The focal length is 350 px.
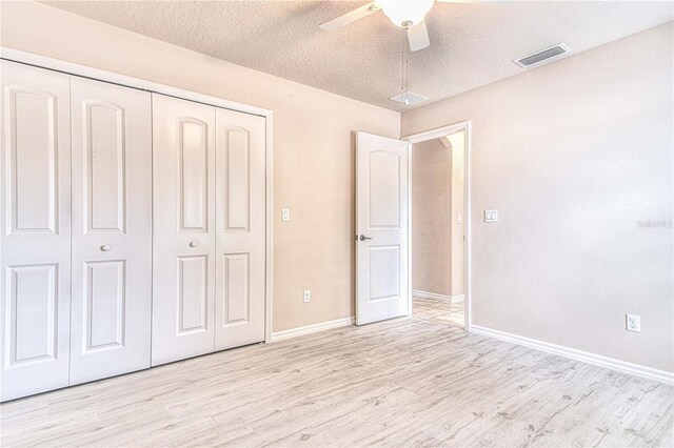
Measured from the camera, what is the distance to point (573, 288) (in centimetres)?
277

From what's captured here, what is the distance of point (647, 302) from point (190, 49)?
12.4 feet

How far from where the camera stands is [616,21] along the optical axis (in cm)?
231

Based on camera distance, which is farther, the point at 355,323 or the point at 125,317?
the point at 355,323

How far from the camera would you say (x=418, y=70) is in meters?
3.04

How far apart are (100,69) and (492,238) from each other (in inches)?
134

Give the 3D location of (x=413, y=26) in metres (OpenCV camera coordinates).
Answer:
(0.41, -1.07, 1.90)

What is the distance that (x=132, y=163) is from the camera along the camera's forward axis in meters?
2.45

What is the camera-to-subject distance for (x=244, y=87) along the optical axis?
9.93ft

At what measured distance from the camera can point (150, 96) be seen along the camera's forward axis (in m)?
2.53

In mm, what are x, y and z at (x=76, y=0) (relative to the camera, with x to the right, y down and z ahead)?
(-1596, -1370, 2146)

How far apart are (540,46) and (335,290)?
274cm

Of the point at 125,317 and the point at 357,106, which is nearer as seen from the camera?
the point at 125,317

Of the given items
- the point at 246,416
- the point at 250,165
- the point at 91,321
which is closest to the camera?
the point at 246,416

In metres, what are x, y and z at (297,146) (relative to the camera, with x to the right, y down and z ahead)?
(-0.38, -0.74, 3.36)

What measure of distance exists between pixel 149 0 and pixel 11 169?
1.30 meters

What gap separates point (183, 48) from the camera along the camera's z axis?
8.87 ft

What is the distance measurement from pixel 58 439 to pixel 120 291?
92cm

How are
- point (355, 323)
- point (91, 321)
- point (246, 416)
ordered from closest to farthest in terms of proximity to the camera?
point (246, 416)
point (91, 321)
point (355, 323)

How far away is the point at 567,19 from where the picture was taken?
2277 millimetres

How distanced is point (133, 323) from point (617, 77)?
12.8 ft

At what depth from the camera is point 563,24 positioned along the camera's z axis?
234cm

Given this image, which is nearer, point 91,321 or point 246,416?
point 246,416
